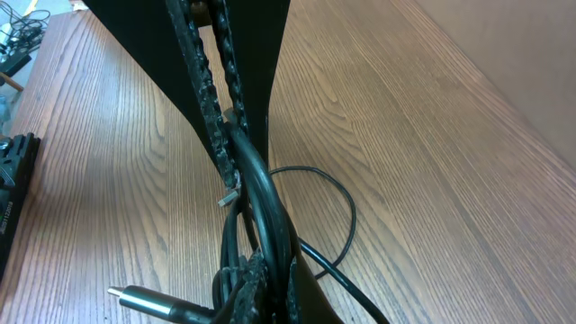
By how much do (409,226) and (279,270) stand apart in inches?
12.63

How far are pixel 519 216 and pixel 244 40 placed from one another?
0.423m

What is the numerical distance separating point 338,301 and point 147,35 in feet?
1.065

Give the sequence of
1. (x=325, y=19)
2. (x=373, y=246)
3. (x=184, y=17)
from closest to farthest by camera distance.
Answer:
(x=184, y=17)
(x=373, y=246)
(x=325, y=19)

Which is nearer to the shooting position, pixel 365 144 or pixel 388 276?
pixel 388 276

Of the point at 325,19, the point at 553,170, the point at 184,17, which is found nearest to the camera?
the point at 184,17

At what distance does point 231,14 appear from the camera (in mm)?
74

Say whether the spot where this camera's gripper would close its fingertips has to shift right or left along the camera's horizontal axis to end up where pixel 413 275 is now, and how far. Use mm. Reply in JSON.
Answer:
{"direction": "right", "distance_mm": 145}

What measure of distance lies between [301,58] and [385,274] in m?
0.394

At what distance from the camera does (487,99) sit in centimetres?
46.3

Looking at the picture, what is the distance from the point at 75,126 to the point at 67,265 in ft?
0.803

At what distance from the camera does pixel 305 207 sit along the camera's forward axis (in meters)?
0.383

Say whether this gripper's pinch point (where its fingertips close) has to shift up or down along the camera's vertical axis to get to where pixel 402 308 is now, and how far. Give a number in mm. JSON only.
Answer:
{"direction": "down", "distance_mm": 124}

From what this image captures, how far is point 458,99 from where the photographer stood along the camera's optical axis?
46.7 centimetres

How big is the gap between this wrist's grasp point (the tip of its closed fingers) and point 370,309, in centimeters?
26.0

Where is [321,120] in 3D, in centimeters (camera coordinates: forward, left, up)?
(46.1, -5.7, 6.4)

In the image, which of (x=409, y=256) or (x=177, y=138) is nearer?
(x=409, y=256)

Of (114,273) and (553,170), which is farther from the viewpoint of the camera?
(553,170)

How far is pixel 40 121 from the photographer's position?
506 mm

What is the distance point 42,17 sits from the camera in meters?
2.348

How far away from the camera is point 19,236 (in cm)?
39.0

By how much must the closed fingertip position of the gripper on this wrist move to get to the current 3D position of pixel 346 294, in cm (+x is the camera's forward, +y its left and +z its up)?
(22.9, -6.7, -11.4)

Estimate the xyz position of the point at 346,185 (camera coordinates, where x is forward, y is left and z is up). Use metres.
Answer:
(0.397, -0.082, -0.034)

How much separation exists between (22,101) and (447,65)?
77.6 cm

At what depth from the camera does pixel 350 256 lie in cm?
34.5

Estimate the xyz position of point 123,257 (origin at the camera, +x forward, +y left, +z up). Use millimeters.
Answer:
(363, 203, -121)

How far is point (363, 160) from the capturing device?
1.367 ft
